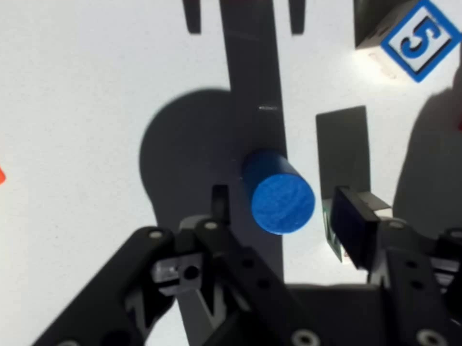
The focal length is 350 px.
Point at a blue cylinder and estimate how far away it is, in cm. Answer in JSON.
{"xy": [280, 193], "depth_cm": 15.0}
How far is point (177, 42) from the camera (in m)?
0.196
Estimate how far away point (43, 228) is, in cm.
22.4
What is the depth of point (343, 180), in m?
0.219
